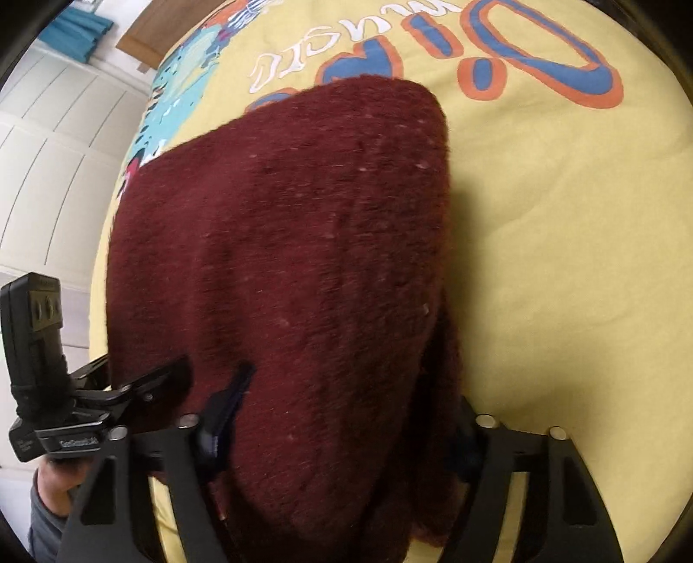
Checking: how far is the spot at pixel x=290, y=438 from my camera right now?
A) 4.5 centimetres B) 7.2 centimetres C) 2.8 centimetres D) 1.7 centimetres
B
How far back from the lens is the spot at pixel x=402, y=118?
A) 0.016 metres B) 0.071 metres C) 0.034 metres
B
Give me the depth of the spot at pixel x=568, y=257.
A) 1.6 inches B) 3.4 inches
B
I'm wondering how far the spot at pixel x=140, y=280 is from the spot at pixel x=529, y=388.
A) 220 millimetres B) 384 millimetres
A
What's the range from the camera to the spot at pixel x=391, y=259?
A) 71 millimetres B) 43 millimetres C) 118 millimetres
A
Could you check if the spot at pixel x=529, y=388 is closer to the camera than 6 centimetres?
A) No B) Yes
A
